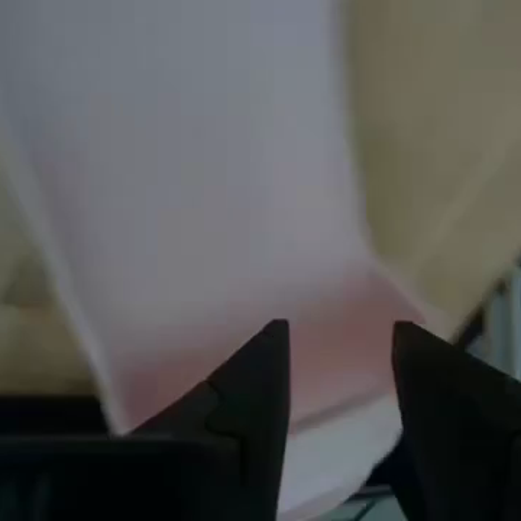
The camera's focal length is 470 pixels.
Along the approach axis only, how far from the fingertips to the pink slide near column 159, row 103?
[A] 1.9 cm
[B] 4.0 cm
B
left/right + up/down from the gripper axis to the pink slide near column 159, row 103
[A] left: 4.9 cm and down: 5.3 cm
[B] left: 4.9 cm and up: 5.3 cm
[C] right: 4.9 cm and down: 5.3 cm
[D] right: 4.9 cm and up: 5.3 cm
B
